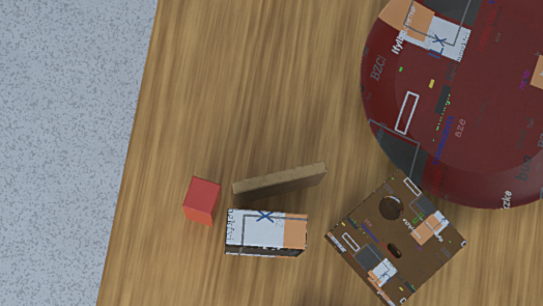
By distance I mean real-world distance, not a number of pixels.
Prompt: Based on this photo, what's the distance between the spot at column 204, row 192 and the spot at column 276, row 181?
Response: 4 centimetres

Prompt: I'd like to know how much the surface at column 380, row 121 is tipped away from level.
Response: 21 deg

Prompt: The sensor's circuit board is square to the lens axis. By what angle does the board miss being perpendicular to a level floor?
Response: 76 deg

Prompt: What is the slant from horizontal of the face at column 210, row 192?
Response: 1 deg

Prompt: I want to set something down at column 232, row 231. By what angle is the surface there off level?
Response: 1 deg

